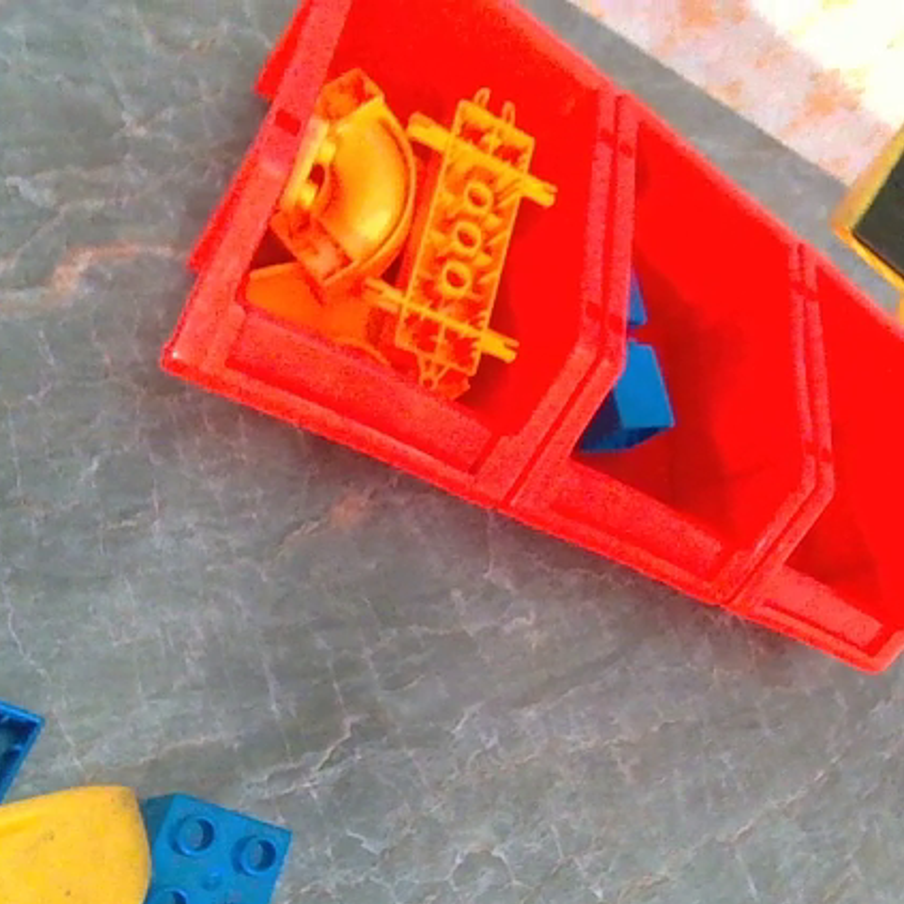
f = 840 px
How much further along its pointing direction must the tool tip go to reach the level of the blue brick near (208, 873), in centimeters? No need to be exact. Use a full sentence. To be level with the blue brick near (208, 873), the gripper must still advance 7cm.
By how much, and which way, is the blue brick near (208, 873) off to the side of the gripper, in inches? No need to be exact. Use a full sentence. For the fingers to line up with the blue brick near (208, 873), the hand should shift 3in left.
